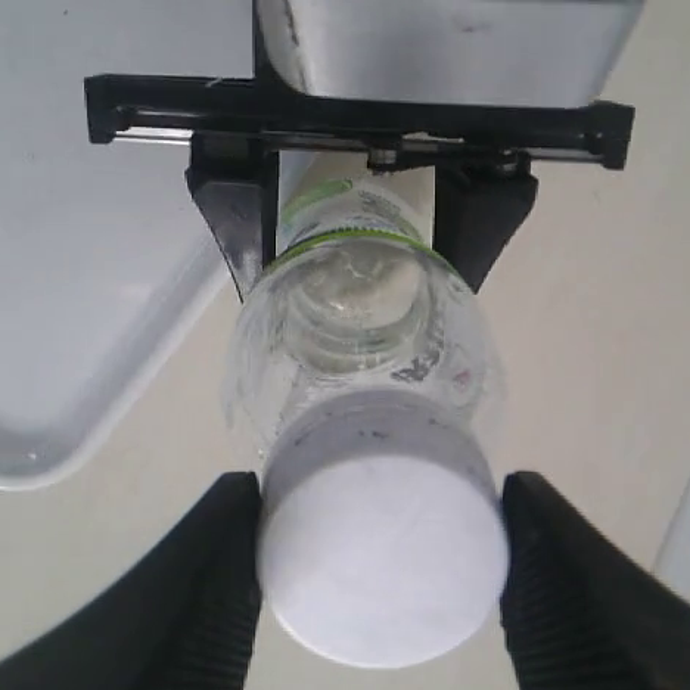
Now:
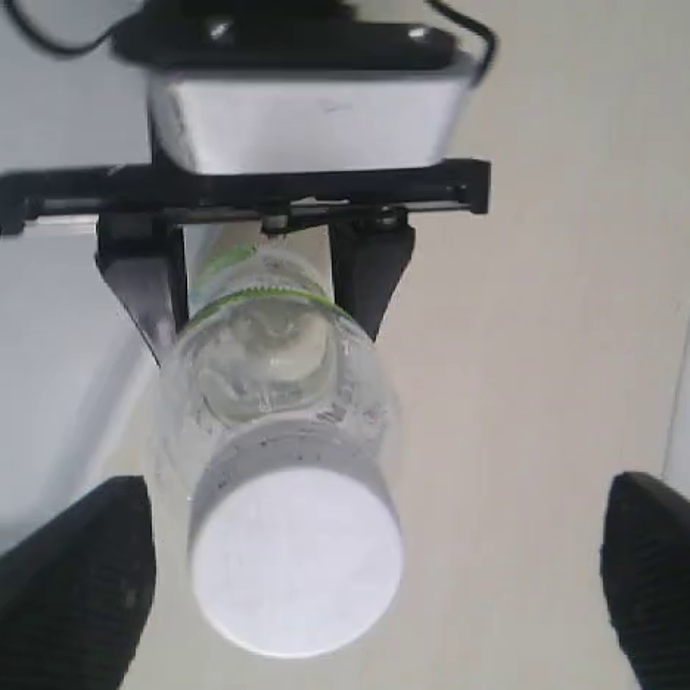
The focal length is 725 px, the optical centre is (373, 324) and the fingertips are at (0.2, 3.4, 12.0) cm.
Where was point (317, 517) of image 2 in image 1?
[411, 519]
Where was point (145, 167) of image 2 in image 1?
[246, 82]
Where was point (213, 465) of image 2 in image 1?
[298, 423]
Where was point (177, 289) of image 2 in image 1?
[268, 219]
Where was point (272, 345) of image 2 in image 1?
[359, 290]
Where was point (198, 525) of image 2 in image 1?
[278, 496]
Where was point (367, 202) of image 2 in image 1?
[487, 144]
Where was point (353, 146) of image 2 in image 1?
[488, 76]
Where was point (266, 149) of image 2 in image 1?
[385, 72]
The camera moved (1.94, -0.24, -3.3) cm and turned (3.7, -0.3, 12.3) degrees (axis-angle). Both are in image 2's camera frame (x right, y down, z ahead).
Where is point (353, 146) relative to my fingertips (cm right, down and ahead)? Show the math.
Match in image 1: (488, 76)
Lens distortion: small
Without the rotation = (488, 76) rotated by (-3.7, 0.3, -12.3) degrees = (440, 108)
Parallax in x = 440 - 353 = 87 px
Pixels from centre = 440 - 373 = 67 px
Depth = (focal length * move right - pixels from centre * move ahead) / parallax = (725 * 1.94 - 67 * (-3.3)) / 87 = (1406.5 - (-221.1)) / 87 = 1627.6 / 87 = 18.7 cm
Right of the camera = (x - centre x) * depth / focal length = (353 - 373) * 18.7 / 725 = -0.5 cm
Down from the camera = (y - centre y) * depth / focal length = (146 - 324) * 18.7 / 725 = -4.6 cm
From the fingertips = (right, down, depth) - fingertips = (-0.5, -4.6, 18.7) - (0.2, 3.4, 12.0) = (-0.7, -8.0, 6.7) cm
If I closed now, would that point be between the fingertips? no
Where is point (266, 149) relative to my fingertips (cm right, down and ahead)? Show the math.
Match in image 1: (385, 72)
Lens distortion: small
Without the rotation = (385, 72) rotated by (-3.7, 0.3, -12.3) degrees = (341, 126)
Parallax in x = 341 - 266 = 75 px
Pixels from centre = 341 - 373 = -32 px
Depth = (focal length * move right - pixels from centre * move ahead) / parallax = (725 * 1.94 - (-32) * (-3.3)) / 75 = (1406.5 - 105.6) / 75 = 1300.9 / 75 = 17.3 cm
Right of the camera = (x - centre x) * depth / focal length = (266 - 373) * 17.3 / 725 = -2.6 cm
Down from the camera = (y - centre y) * depth / focal length = (149 - 324) * 17.3 / 725 = -4.2 cm
From the fingertips = (right, down, depth) - fingertips = (-2.6, -4.2, 17.3) - (0.2, 3.4, 12.0) = (-2.8, -7.6, 5.3) cm
If I closed now, would that point be between the fingertips? no
